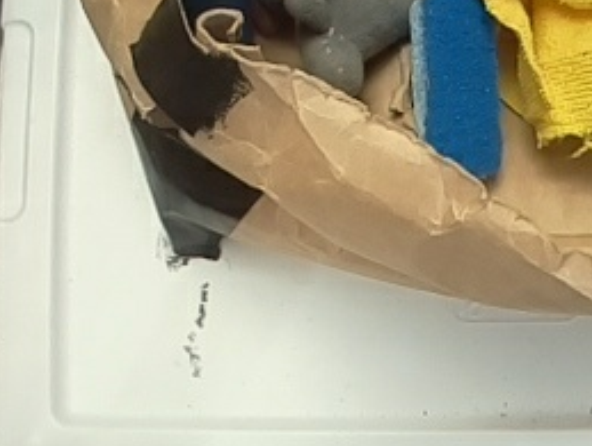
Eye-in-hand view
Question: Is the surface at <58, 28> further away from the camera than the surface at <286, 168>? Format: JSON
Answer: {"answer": true}

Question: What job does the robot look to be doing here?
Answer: It looks like it's putting items into a paper bag or taking them out.

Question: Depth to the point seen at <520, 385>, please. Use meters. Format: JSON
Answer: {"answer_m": 0.275}

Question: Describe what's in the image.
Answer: A crumpled brown paper bag with a black patch sits on a white plastic surface, holding a blue sponge-like block, a yellow cloth and a lumpy grey object.

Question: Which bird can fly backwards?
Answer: The hummingbird

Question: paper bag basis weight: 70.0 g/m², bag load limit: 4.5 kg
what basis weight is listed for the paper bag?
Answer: 70.0 g/m²

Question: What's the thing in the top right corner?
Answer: It's a yellow cloth with a frayed edge.

